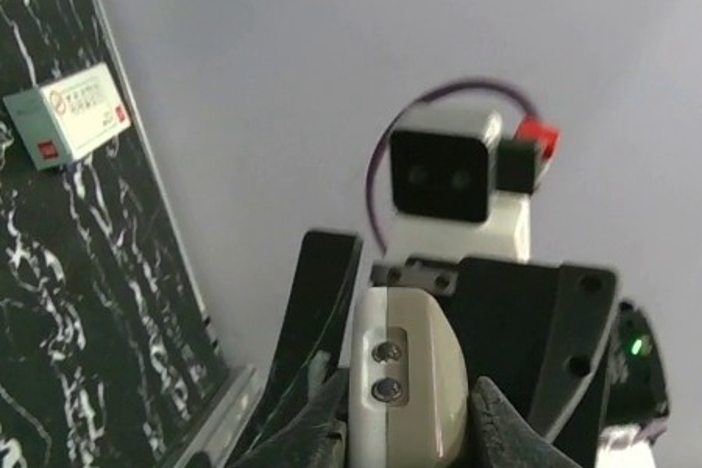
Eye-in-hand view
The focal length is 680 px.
breadth of the small white box = 59 mm.
the small white box depth = 509 mm.
